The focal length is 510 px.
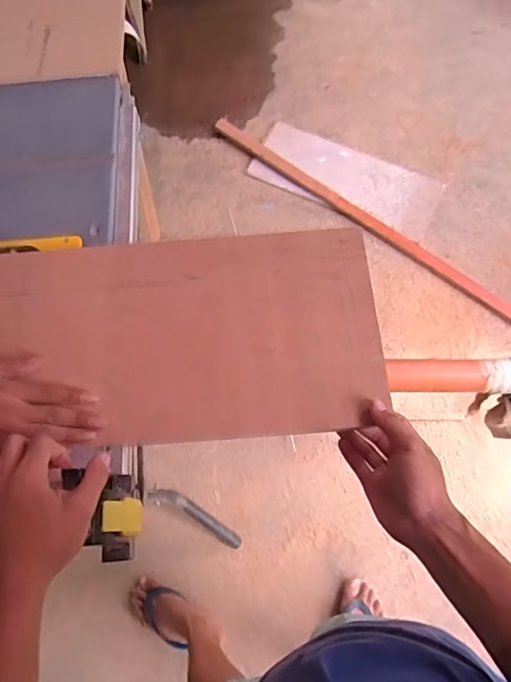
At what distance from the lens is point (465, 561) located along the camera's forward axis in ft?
1.44

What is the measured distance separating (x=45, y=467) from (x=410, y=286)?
1373 mm

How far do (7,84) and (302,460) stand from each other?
1.08m

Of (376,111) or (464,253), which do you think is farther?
(376,111)

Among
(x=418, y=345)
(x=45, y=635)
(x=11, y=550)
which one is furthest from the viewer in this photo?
(x=418, y=345)

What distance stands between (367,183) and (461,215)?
0.34 m

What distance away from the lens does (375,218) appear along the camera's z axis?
1.71m

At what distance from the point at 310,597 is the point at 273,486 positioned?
28.3 centimetres

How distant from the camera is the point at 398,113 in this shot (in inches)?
76.28

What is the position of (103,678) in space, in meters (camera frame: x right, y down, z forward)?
(-0.367, 0.812, 1.220)

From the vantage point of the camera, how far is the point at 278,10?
222.8cm

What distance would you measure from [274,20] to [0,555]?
93.09 inches

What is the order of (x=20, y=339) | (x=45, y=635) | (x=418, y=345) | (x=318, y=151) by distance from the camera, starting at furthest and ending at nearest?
(x=318, y=151) → (x=418, y=345) → (x=45, y=635) → (x=20, y=339)

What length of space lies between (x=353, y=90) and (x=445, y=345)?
1088 millimetres

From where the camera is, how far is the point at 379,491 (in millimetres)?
523

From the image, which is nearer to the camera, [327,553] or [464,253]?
[327,553]

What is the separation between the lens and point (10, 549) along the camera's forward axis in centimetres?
40.8

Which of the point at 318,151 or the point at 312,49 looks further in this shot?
the point at 312,49

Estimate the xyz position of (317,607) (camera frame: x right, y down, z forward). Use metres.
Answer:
(0.155, 0.668, 1.269)

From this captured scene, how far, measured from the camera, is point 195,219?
172.9 cm

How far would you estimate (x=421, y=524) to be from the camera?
46.6 cm

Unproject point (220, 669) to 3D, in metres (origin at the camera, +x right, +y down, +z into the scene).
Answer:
(-0.069, 0.639, 0.986)

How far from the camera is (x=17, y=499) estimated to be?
1.409 ft
